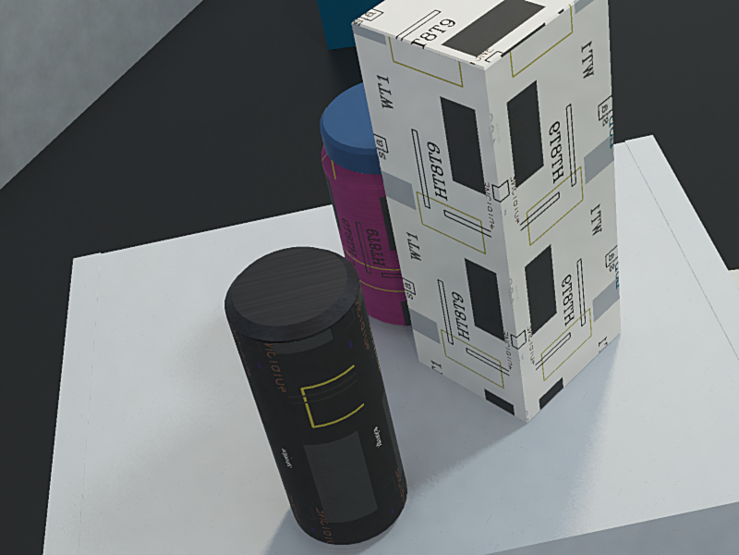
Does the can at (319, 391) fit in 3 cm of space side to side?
No

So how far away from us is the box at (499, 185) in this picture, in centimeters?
46.6 cm

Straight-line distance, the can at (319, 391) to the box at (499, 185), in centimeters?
10.7 cm

